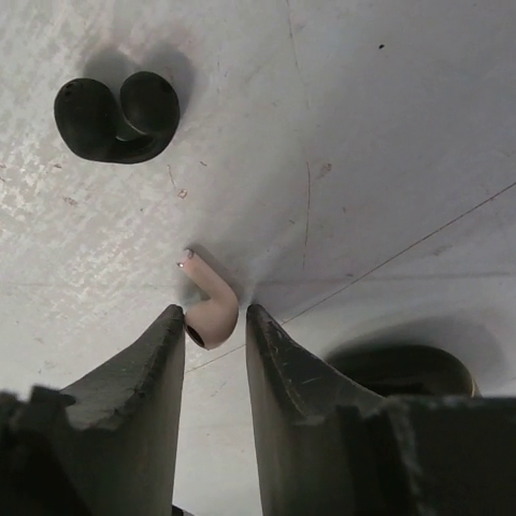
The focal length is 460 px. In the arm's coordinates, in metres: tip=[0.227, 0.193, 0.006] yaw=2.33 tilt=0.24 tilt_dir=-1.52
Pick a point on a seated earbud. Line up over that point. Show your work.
Seated earbud: pixel (213, 312)
Going straight down, the gripper lands at: (213, 314)
Gap right in the picture ≈ 0.001 m
Gap up in the picture ≈ 0.006 m
Picture right, in the arm's axes = (cos(yaw), sin(yaw)) = (cos(2.33), sin(2.33)) = (-0.688, 0.725)
Picture up, in the arm's axes = (-sin(yaw), cos(yaw)) = (-0.725, -0.688)
Move = gap right × picture right + gap up × picture up = 0.001 × (-0.688, 0.725) + 0.006 × (-0.725, -0.688) = (-0.005, -0.003) m
Goal = tip + move = (0.227, 0.193) + (-0.005, -0.003) = (0.222, 0.190) m
Length of the move = √((-0.005)² + (-0.003)²) = 0.006 m
Lined up before the move (within 0.02 m)? 0.006 < 0.02, so yes
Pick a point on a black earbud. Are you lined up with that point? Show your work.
Black earbud: pixel (92, 124)
Going straight down, the gripper lands at: (213, 314)
Gap right in the picture ≈ -0.023 m
Gap up in the picture ≈ 0.069 m
Picture right, in the arm's axes = (cos(yaw), sin(yaw)) = (cos(2.33), sin(2.33)) = (-0.688, 0.725)
Picture up, in the arm's axes = (-sin(yaw), cos(yaw)) = (-0.725, -0.688)
Move = gap right × picture right + gap up × picture up = -0.023 × (-0.688, 0.725) + 0.069 × (-0.725, -0.688) = (-0.034, -0.064) m
Goal = tip + move = (0.227, 0.193) + (-0.034, -0.064) = (0.193, 0.129) m
Length of the move = √((-0.034)² + (-0.064)²) = 0.072 m
Lined up (within 0.02 m)? 0.072 ≥ 0.02, so no
